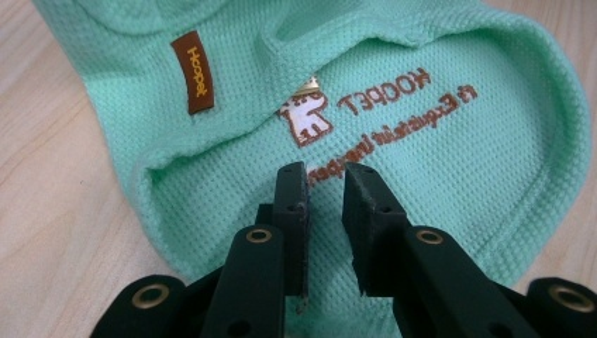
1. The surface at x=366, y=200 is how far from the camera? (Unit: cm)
7.5
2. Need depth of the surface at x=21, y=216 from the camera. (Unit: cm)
10.9
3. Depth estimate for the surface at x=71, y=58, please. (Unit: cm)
9.9
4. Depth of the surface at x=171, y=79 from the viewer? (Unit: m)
0.110
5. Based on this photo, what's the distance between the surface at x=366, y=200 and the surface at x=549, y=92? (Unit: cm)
10.2
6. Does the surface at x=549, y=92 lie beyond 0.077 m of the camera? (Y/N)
Y
